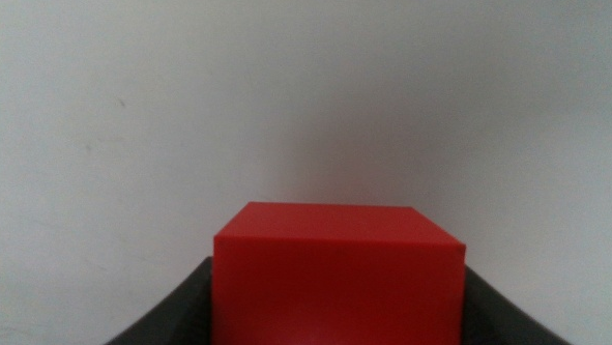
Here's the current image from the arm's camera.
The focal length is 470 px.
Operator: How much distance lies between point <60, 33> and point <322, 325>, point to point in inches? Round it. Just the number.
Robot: 5
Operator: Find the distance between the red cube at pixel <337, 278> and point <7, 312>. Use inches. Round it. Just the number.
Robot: 5
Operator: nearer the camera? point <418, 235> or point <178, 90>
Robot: point <418, 235>
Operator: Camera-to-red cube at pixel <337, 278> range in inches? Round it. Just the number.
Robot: 4
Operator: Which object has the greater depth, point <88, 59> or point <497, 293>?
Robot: point <88, 59>
